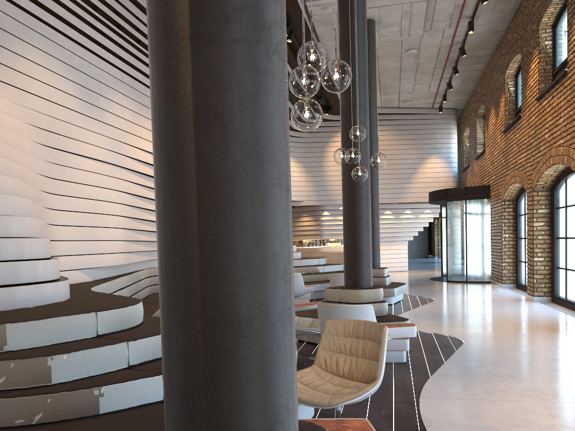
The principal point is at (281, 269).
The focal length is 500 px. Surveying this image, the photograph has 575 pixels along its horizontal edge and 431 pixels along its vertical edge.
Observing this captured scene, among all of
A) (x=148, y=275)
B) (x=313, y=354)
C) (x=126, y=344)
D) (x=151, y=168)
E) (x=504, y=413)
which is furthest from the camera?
(x=148, y=275)

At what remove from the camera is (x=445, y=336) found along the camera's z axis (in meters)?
6.68

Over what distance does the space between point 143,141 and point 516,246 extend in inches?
369

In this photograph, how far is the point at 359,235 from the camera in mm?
6420

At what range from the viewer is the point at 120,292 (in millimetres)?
7075

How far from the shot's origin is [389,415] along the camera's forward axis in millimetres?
3765

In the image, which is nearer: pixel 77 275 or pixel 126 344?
pixel 126 344

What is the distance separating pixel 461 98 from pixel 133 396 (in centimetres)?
1728

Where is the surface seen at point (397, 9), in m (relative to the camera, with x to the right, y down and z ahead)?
(2.37, -5.29, 10.10)

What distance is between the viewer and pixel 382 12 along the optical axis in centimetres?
1020

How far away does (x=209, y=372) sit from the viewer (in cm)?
122

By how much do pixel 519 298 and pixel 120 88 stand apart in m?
8.70

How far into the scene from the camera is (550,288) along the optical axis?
973cm

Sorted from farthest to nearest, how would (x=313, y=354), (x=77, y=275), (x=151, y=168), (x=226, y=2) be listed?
(x=151, y=168) > (x=77, y=275) > (x=313, y=354) > (x=226, y=2)

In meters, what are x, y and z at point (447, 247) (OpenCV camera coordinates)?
(4.92, -0.65, 14.73)

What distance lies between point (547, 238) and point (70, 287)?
341 inches

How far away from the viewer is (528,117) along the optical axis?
991 centimetres

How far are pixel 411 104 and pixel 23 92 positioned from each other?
15.0 m

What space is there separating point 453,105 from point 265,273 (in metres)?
19.0

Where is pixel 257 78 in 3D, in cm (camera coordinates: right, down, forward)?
(-6, -47, 122)

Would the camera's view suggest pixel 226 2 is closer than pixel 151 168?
Yes

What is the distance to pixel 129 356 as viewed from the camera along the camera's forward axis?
3.21 metres

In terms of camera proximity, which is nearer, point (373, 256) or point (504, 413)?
point (504, 413)
